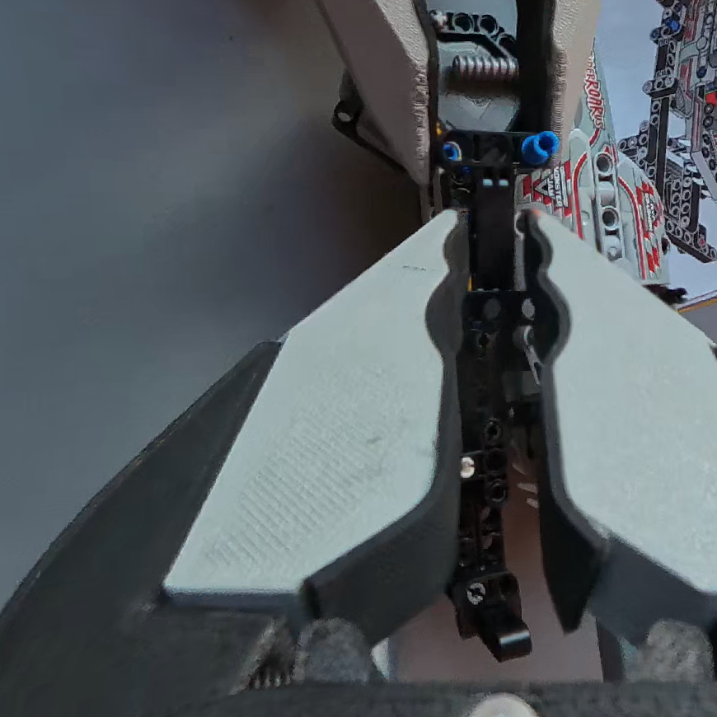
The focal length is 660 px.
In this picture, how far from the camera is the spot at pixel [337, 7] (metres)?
About 0.118m
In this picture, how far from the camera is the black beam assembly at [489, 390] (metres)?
About 0.159m
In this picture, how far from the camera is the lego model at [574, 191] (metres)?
About 0.175m
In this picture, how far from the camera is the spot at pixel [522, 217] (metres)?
About 0.126m
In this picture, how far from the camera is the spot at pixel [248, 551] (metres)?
About 0.074m
